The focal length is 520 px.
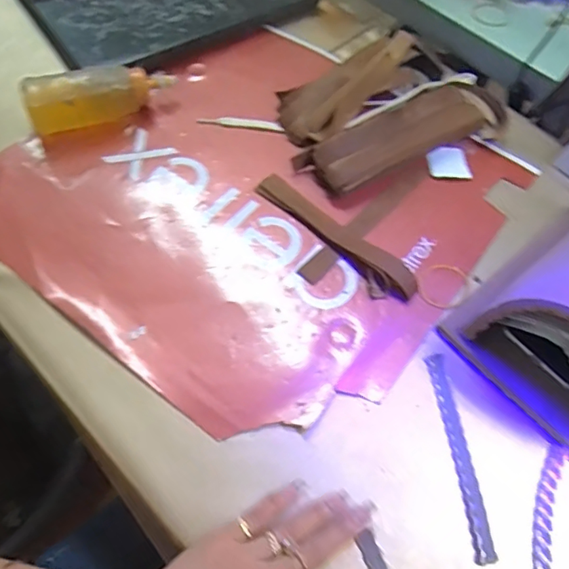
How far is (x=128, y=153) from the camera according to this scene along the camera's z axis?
50.4cm

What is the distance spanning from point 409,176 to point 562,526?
1.045 ft

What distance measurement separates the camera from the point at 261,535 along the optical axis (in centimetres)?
33.3

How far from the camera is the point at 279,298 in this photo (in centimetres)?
43.6

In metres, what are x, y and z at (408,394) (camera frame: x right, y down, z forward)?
(0.096, 0.085, 0.404)

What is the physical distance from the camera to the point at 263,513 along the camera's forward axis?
344mm

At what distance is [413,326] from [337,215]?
5.01 inches

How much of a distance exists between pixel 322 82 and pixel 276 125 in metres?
0.062

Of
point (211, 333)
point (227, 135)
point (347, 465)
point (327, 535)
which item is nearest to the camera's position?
point (327, 535)

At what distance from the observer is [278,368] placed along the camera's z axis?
404 mm

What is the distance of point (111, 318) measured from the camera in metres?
0.415

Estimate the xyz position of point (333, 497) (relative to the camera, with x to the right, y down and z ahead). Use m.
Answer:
(0.034, 0.146, 0.359)

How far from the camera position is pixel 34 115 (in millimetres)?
478

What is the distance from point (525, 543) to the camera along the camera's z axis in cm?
35.5

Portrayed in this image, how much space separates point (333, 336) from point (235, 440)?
113 mm

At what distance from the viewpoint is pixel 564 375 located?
0.400 metres

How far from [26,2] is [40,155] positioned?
0.667ft

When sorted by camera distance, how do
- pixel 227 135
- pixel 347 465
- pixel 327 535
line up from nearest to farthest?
pixel 327 535
pixel 347 465
pixel 227 135

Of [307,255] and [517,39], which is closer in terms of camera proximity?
[307,255]

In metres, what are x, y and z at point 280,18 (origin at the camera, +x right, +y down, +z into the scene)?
(-0.004, -0.318, 0.624)

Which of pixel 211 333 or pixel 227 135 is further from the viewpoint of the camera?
pixel 227 135

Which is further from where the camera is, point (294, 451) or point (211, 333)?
point (211, 333)

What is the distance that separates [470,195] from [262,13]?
1.068 ft
